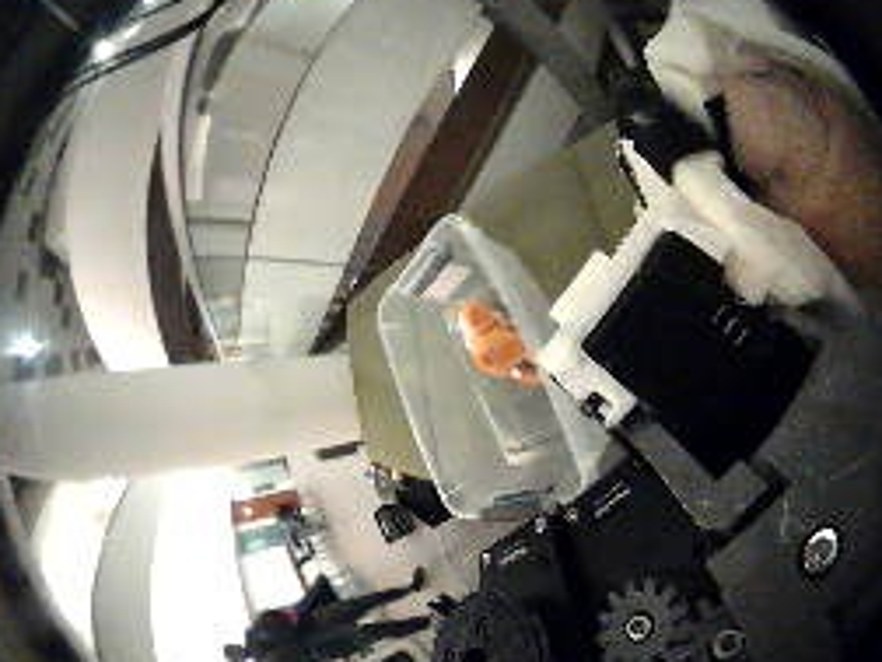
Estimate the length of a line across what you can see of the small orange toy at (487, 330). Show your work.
Physical span ≈ 16.1 cm
Opposite edges: (473, 301), (512, 380)
Span in pixels = √((512 - 473)² + (380 - 301)²) = 88 px
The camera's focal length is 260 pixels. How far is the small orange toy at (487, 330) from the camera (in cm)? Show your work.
Distance = focal length · physical span / span in pixels = 260 · 16.1 / 88 = 47.6 cm
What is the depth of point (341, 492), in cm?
304.4
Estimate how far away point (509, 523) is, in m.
1.173
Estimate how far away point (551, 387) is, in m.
0.292
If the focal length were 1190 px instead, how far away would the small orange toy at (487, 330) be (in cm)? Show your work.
Distance = focal length · physical span / span in pixels = 1190 · 16.1 / 88 = 217.7 cm
